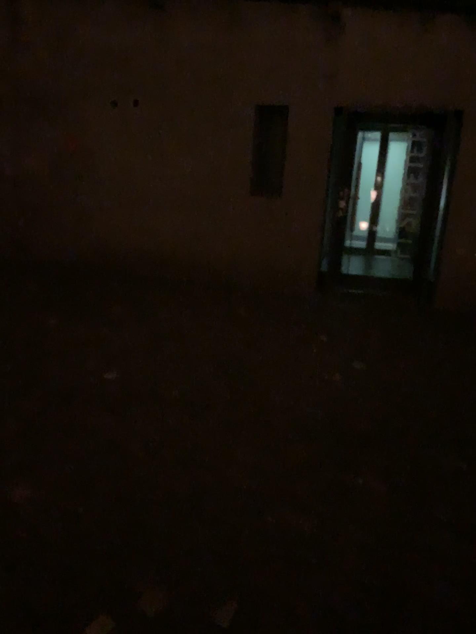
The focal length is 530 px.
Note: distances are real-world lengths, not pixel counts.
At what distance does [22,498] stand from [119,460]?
452 mm

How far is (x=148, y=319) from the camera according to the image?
4.48 m

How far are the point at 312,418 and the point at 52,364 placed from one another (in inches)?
69.1

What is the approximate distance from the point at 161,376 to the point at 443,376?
1.92m

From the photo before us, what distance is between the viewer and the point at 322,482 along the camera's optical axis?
242 cm

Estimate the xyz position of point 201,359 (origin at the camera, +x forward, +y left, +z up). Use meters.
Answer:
(3.76, 0.26, -0.35)

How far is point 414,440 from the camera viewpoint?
2.81 metres

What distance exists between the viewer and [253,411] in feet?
10.0

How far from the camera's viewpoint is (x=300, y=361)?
3.80 metres

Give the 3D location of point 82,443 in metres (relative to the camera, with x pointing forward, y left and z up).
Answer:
(2.65, 0.77, -0.66)

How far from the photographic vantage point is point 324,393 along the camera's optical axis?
332 centimetres

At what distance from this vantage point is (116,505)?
2.21 metres

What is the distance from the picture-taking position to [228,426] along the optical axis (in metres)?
2.88

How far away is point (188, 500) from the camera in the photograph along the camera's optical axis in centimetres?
226

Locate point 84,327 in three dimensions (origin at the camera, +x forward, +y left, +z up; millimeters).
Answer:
(4227, 1212, -134)
